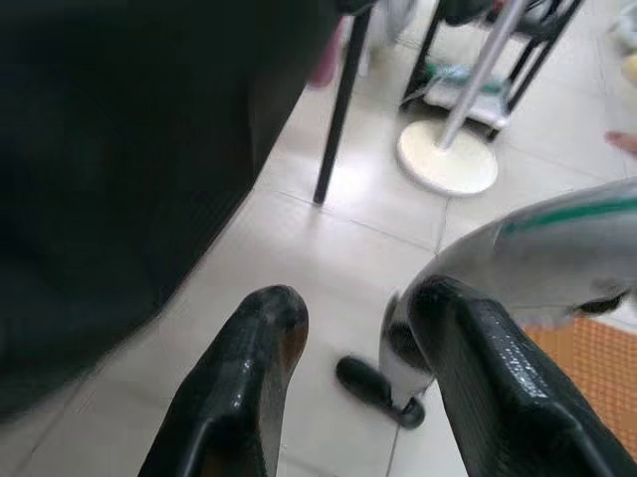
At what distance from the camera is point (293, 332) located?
0.089m

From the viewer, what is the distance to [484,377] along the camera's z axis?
0.066 meters

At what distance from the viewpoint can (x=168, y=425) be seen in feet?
0.199

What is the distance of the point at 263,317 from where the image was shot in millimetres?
81

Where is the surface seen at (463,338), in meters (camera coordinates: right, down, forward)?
(0.026, 0.018, 0.075)

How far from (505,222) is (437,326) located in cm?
27.2

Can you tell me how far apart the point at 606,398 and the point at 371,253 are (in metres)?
0.572

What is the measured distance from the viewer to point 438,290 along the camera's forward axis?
0.090m

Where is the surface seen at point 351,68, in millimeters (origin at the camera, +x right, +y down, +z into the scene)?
(48, -301, 708)

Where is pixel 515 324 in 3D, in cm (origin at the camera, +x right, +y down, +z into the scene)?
(3.6, 1.6, 7.6)

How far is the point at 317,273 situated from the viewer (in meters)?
0.902

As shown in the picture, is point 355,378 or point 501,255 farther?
point 355,378

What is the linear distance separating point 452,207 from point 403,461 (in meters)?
0.624

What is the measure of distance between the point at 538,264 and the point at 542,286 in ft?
0.065

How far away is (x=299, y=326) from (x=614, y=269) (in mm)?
249

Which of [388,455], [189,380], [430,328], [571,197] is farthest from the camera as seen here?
[388,455]

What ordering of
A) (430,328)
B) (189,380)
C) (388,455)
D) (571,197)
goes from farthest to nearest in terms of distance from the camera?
(388,455) → (571,197) → (430,328) → (189,380)

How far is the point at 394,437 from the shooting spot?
76.0cm

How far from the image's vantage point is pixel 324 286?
887mm

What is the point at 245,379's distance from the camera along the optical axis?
65mm

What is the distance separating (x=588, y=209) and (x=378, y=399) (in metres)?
0.598

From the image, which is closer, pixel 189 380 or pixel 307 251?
pixel 189 380
